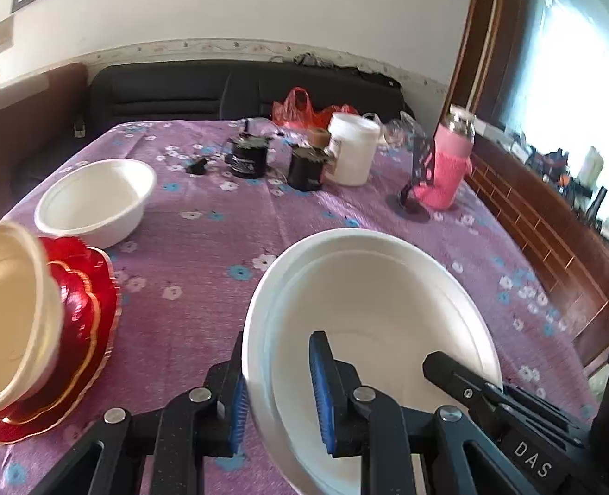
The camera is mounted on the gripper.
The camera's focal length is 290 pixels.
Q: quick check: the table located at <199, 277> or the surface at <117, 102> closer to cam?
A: the table located at <199, 277>
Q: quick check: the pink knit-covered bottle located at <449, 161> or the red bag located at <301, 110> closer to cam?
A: the pink knit-covered bottle
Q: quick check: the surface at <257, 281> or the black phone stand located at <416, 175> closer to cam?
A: the surface at <257, 281>
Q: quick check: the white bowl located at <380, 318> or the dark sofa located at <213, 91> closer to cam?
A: the white bowl
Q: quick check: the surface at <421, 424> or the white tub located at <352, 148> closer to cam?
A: the surface at <421, 424>
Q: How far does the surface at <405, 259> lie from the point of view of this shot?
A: about 0.156 meters
